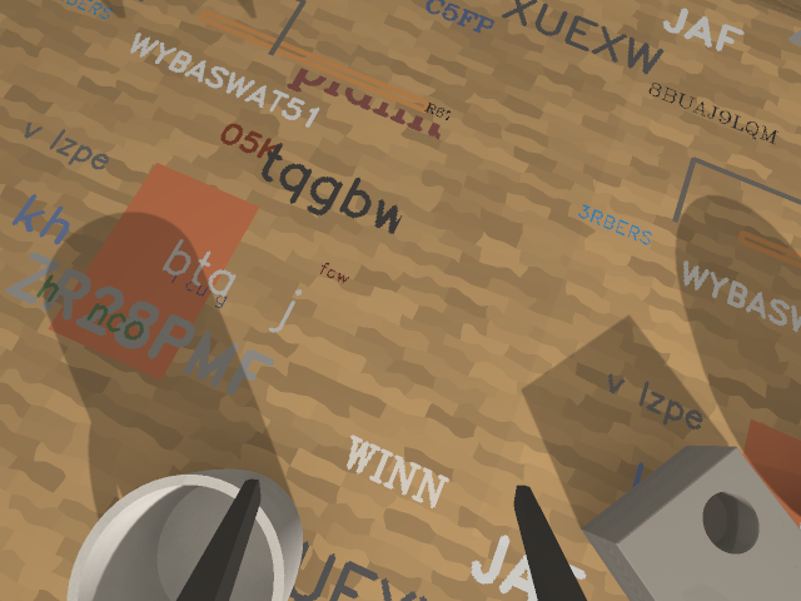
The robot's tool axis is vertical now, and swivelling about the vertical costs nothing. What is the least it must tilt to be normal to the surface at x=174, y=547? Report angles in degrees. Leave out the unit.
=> 0
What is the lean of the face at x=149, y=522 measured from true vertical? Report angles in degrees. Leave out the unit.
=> 2
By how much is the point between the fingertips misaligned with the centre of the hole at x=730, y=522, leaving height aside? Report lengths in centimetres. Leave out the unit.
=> 16
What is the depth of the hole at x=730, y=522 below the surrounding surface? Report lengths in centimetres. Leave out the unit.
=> 2
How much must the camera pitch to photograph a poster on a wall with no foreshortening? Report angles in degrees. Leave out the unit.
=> 74
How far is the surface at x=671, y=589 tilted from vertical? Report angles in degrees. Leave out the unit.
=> 90
